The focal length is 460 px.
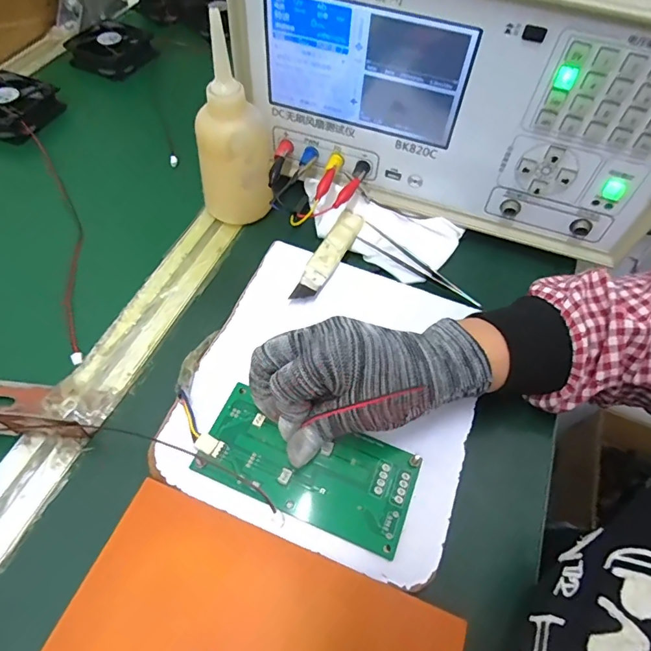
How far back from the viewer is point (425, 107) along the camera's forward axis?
35.7 centimetres

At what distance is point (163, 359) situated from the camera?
353mm

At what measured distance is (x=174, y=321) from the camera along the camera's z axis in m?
0.369

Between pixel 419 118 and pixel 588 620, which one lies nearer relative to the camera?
pixel 588 620

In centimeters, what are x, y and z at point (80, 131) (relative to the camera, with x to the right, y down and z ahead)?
(-28.0, -22.1, 52.5)

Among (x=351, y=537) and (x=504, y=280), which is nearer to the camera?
(x=351, y=537)

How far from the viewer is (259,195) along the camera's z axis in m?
0.405

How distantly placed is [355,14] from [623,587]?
0.372 metres

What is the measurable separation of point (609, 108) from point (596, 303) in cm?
13.0

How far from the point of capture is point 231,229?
424 mm

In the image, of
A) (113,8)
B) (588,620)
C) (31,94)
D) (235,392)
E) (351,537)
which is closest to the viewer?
(588,620)

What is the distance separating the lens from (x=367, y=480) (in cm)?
29.1

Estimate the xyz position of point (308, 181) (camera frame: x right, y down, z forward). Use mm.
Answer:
(-16, -135, 433)

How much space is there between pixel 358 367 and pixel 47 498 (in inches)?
8.58

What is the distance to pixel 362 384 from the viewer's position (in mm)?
262

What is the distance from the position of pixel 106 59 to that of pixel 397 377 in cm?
53.9

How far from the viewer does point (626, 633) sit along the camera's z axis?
189mm

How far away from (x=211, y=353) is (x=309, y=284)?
93 millimetres

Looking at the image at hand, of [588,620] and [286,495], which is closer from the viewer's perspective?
[588,620]

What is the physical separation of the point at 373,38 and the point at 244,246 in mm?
191

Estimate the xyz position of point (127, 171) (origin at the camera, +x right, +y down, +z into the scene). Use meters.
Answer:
(-0.229, -0.178, 0.532)

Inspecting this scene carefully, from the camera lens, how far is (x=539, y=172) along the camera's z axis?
0.361 meters

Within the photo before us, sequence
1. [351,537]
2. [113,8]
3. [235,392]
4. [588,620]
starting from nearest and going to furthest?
[588,620] < [351,537] < [235,392] < [113,8]
